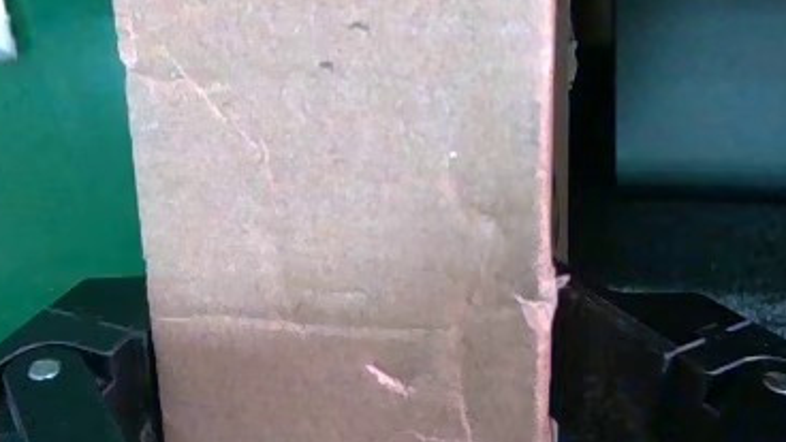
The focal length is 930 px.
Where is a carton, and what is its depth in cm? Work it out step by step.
Location: (340, 11)
Opposite edges: (135, 170), (554, 170)
Span in pixels = 554 - 135 = 419 px
Actual span ≈ 5.6 cm
Distance from the camera = focal length × actual span / span in pixels = 930 × 5.6 / 419 = 12.4 cm
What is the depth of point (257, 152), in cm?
12.4
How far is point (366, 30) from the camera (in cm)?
11.7
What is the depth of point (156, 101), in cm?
12.5
